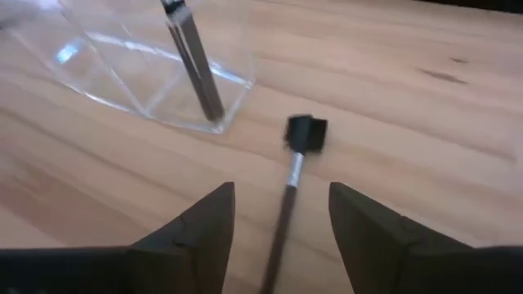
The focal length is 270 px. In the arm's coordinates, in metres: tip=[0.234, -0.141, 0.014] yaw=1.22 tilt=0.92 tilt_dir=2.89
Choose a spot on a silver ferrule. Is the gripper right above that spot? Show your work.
Silver ferrule: pixel (292, 180)
Where the gripper would land: (288, 221)
Gap right in the image ≈ 0.004 m
Gap up in the image ≈ 0.023 m
Image right, in the arm's axes = (cos(yaw), sin(yaw)) = (cos(1.22), sin(1.22)) = (0.344, 0.939)
Image up, in the arm's axes = (-sin(yaw), cos(yaw)) = (-0.939, 0.344)
Move = gap right * image right + gap up * image up = 0.004 * (0.344, 0.939) + 0.023 * (-0.939, 0.344) = (-0.020, 0.012) m
New position = tip + move = (0.234, -0.141) + (-0.020, 0.012) = (0.214, -0.129) m
Distance to move = sqrt((-0.020)^2 + 0.012^2) = 0.023 m
Lined up (within 0.02 m)? 0.023 >= 0.02, so no
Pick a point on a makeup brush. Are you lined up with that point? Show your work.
Makeup brush: pixel (306, 131)
Where the gripper would land: (288, 221)
Gap right in the image ≈ 0.015 m
Gap up in the image ≈ 0.053 m
Image right, in the arm's axes = (cos(yaw), sin(yaw)) = (cos(1.22), sin(1.22)) = (0.344, 0.939)
Image up, in the arm's axes = (-sin(yaw), cos(yaw)) = (-0.939, 0.344)
Move = gap right * image right + gap up * image up = 0.015 * (0.344, 0.939) + 0.053 * (-0.939, 0.344) = (-0.045, 0.032) m
New position = tip + move = (0.234, -0.141) + (-0.045, 0.032) = (0.189, -0.109) m
Distance to move = sqrt((-0.045)^2 + 0.032^2) = 0.055 m
Lined up (within 0.02 m)? 0.055 >= 0.02, so no
